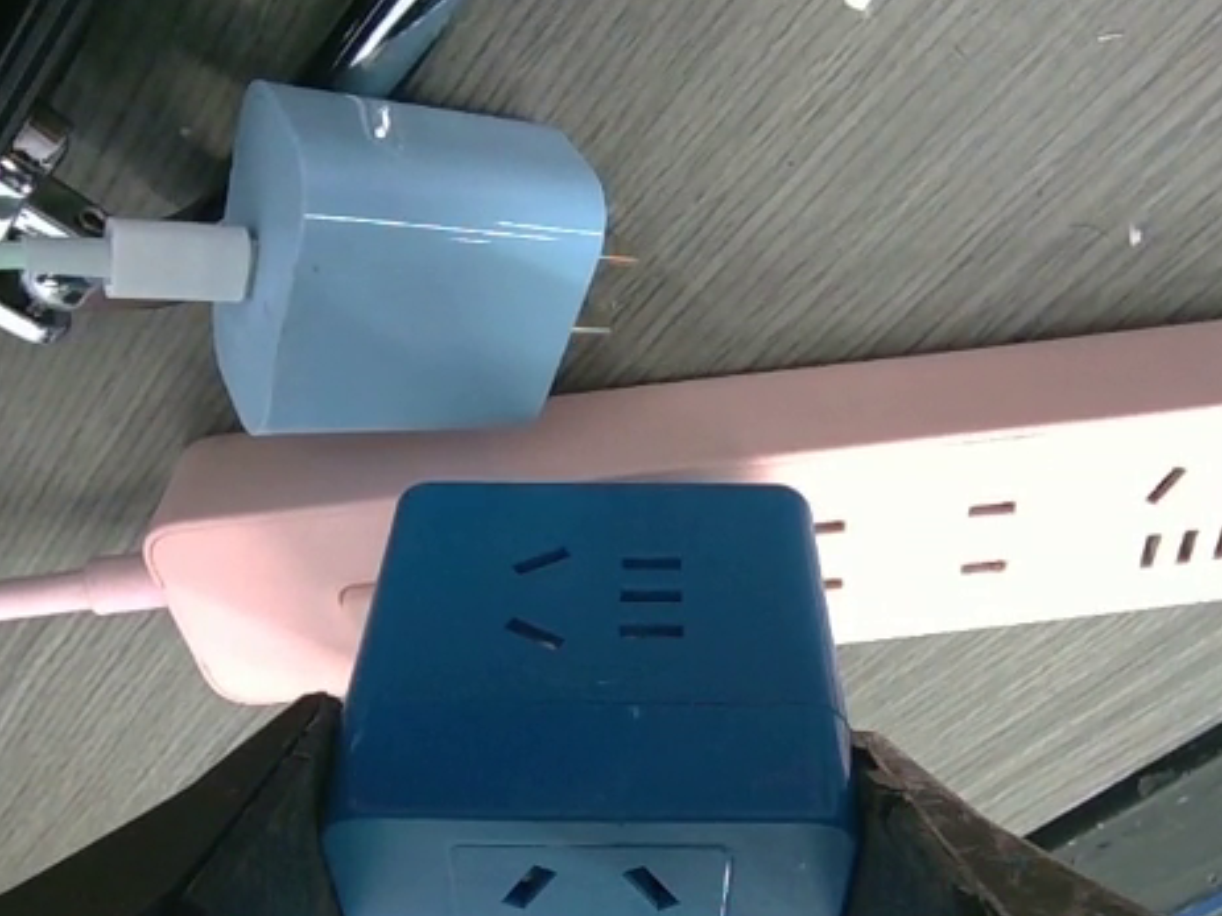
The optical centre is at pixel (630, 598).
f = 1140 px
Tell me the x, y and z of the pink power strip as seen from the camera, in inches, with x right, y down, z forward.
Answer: (3.1, -0.8, 7.2)
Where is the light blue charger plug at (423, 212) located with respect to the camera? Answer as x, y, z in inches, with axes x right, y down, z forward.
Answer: (-1.0, -1.9, 5.5)
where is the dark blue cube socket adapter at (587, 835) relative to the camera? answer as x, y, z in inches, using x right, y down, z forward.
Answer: (-0.2, 1.0, 4.7)
